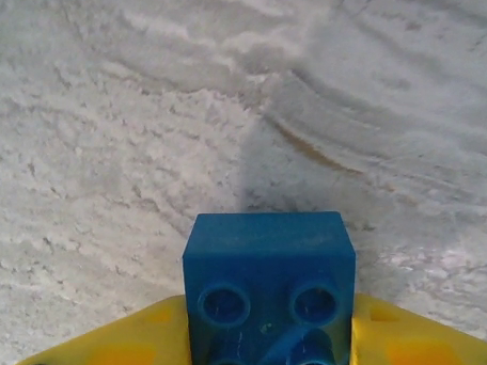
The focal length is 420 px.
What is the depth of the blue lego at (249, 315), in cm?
8.0
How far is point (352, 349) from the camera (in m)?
0.07
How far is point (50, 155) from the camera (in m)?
0.10
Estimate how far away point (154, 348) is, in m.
0.07
